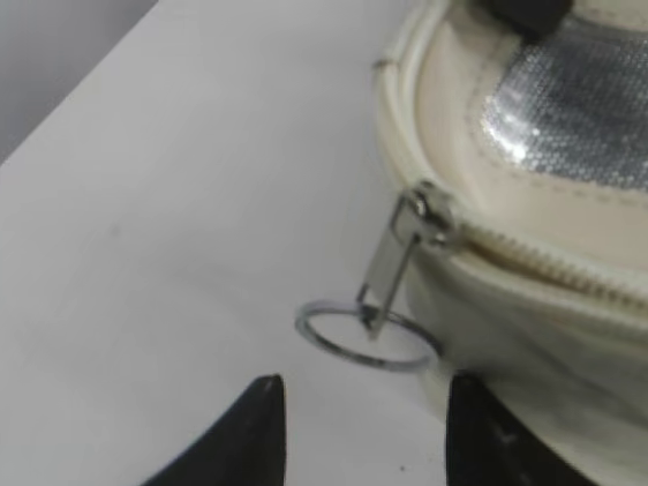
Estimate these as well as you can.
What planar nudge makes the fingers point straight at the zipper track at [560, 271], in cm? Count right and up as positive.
(2.8, 4.4)
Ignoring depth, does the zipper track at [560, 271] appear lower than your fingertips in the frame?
no
